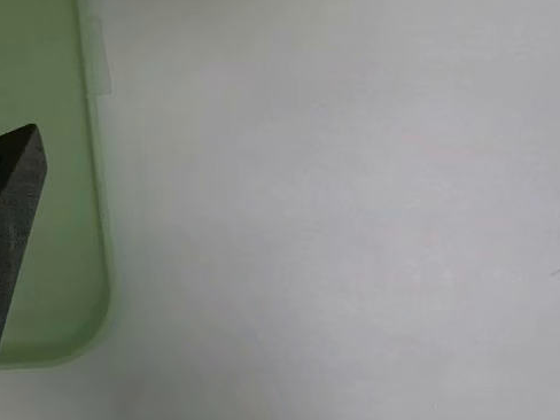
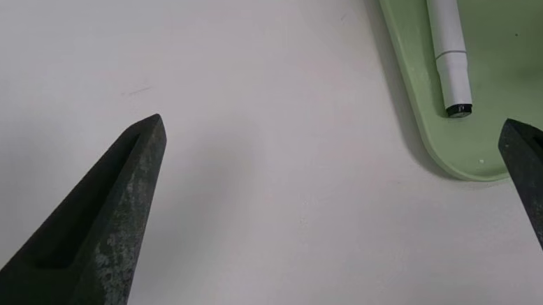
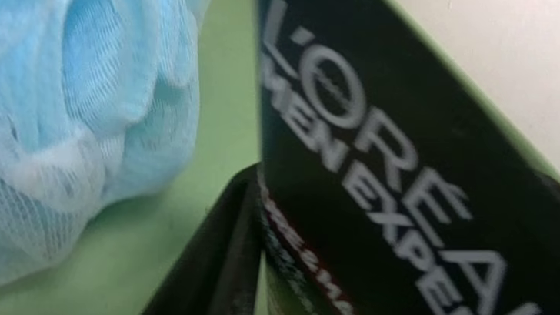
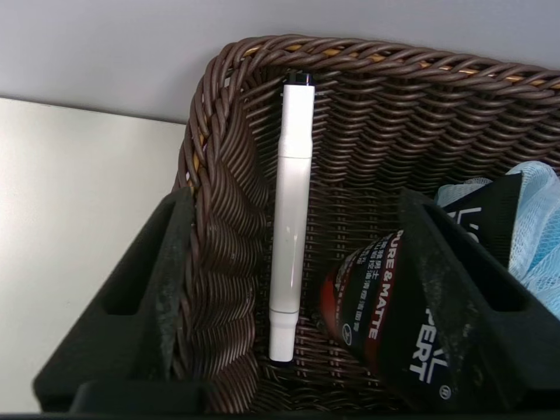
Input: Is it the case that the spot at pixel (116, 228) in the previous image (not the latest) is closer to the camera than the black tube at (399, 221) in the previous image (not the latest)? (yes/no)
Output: no
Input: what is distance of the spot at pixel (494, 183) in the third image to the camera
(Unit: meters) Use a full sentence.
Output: The camera is separated from the spot at pixel (494, 183) in the third image by 0.057 metres.
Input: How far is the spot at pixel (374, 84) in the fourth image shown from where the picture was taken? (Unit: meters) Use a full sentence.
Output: The distance between the lens and the spot at pixel (374, 84) in the fourth image shown is 0.174 metres.
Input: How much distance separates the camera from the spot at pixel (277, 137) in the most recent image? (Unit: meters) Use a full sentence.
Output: The spot at pixel (277, 137) in the most recent image lies at roughly 0.206 metres from the camera.
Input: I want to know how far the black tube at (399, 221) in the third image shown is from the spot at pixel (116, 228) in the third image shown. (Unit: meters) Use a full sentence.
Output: The vector from the black tube at (399, 221) in the third image shown to the spot at pixel (116, 228) in the third image shown has a length of 0.131 metres.
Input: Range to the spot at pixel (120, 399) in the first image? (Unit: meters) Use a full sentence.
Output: The distance between the lens and the spot at pixel (120, 399) in the first image is 0.335 metres.
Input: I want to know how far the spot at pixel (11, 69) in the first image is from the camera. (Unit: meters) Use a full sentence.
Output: The camera sees the spot at pixel (11, 69) in the first image at a depth of 0.299 metres.
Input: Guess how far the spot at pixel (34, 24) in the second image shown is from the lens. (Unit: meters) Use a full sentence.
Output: The image puts the spot at pixel (34, 24) in the second image shown at a depth of 0.254 metres.
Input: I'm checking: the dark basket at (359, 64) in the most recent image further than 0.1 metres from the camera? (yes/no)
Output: yes
